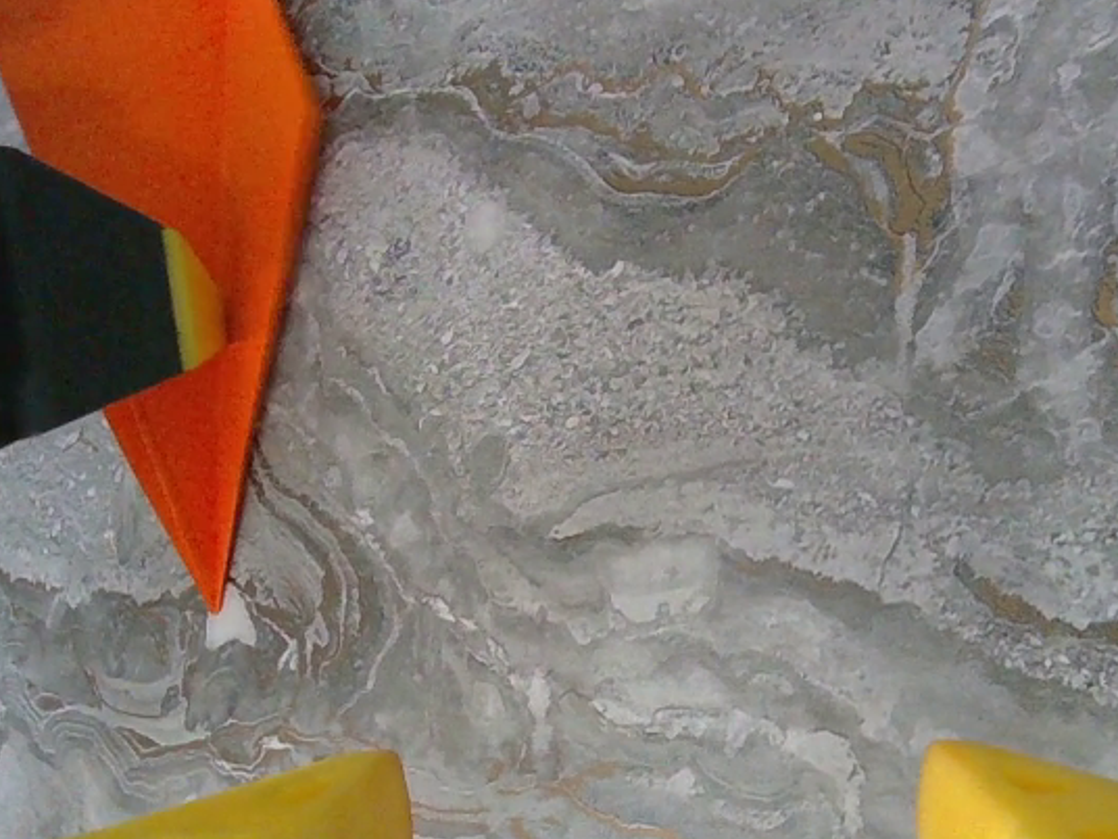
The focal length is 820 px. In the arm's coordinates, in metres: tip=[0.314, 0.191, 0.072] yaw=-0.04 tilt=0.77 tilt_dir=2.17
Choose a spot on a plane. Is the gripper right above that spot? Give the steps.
Plane: pixel (197, 124)
Spot straight below the gripper: (823, 723)
Gap right in the picture ≈ -0.179 m
Gap up in the picture ≈ 0.164 m
Picture right, in the arm's axes = (cos(yaw), sin(yaw)) = (cos(-0.04), sin(-0.04)) = (0.999, -0.040)
Picture up, in the arm's axes = (-sin(yaw), cos(yaw)) = (0.040, 0.999)
Move = gap right × picture right + gap up × picture up = -0.179 × (0.999, -0.040) + 0.164 × (0.040, 0.999) = (-0.172, 0.171) m
Goal = tip + move = (0.314, 0.191) + (-0.172, 0.171) = (0.142, 0.362) m
Distance to move = √((-0.172)² + 0.171²) = 0.243 m
Lined up (within 0.02 m)? 0.243 ≥ 0.02, so no
